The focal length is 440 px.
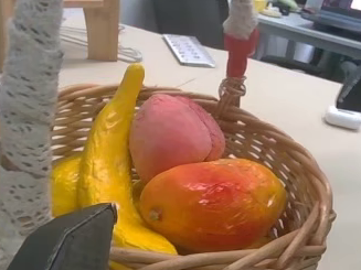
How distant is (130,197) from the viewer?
0.813 feet

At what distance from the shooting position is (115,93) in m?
0.301

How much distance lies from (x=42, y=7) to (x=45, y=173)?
5.2 centimetres

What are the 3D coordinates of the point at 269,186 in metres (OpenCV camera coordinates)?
(0.045, 0.027, 0.219)

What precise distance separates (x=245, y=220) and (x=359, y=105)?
0.375ft

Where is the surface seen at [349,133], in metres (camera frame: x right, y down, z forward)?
(0.233, -0.003, 0.591)

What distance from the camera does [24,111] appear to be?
5.33 inches

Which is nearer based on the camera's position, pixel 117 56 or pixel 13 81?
pixel 13 81

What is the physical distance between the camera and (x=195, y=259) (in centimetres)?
15.6

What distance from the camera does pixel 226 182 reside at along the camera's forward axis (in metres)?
0.209

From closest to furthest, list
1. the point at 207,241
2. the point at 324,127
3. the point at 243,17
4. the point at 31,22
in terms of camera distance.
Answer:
the point at 31,22 < the point at 207,241 < the point at 243,17 < the point at 324,127

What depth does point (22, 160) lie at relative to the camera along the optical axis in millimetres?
139

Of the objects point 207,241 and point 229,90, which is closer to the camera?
point 207,241

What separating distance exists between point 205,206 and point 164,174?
0.111ft

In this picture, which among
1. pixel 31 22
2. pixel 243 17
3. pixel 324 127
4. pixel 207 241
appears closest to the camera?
pixel 31 22

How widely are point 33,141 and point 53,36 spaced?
0.032m

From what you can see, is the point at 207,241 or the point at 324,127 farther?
the point at 324,127

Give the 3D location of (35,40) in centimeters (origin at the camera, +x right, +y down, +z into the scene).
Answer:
(-4.1, -2.7, 13.2)

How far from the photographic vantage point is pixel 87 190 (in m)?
0.242

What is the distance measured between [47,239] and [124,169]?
7.39 inches

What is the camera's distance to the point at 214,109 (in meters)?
0.318

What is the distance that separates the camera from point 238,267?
0.512 feet

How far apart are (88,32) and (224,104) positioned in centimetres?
44.6
